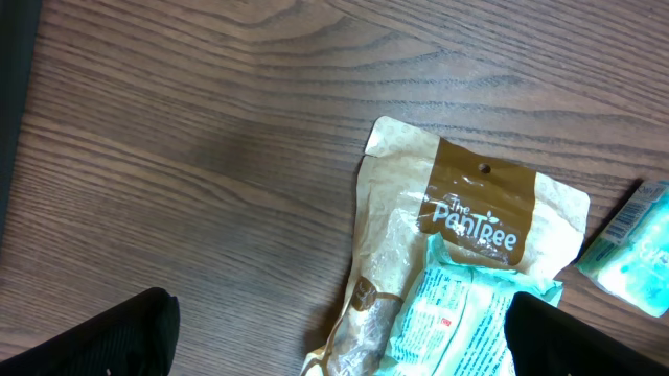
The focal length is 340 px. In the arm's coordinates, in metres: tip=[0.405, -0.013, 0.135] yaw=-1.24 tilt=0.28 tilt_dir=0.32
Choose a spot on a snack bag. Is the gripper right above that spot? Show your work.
Snack bag: at (505, 214)
Going straight down, the gripper lands at: (334, 202)
Offset right in the image ≈ 0.105 m
Offset up in the image ≈ -0.001 m
Image right, in the arm's axes = (cos(yaw), sin(yaw)) = (cos(-1.24), sin(-1.24)) = (0.325, -0.946)
Image up, in the arm's axes = (-sin(yaw), cos(yaw)) = (0.946, 0.325)
Move = offset right · image right + offset up · image up = 0.105 · (0.325, -0.946) + (-0.001) · (0.946, 0.325) = (0.033, -0.100) m
New position = tip + move = (0.405, -0.013) + (0.033, -0.100) = (0.438, -0.113) m
Length of the move = √(0.033² + (-0.100)²) = 0.105 m
Lined up (within 0.02 m)? 0.105 ≥ 0.02, so no
